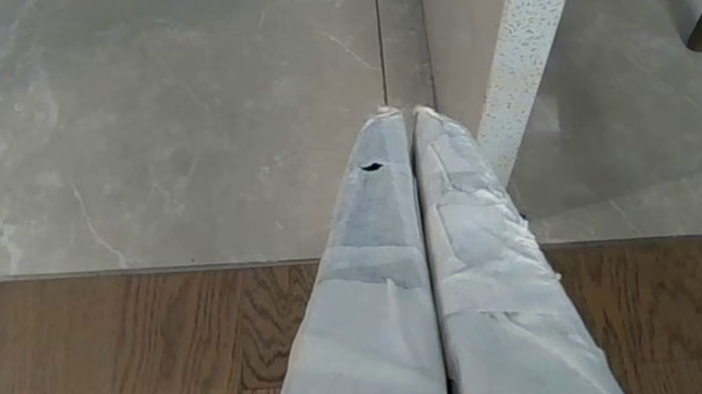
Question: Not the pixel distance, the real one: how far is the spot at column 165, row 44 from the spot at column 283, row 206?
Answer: Roughly 29.5 cm.

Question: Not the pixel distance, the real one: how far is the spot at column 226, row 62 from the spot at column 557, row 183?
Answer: Roughly 43.9 cm.

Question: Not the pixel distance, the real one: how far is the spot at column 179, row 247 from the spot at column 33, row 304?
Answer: Roughly 16.2 cm.

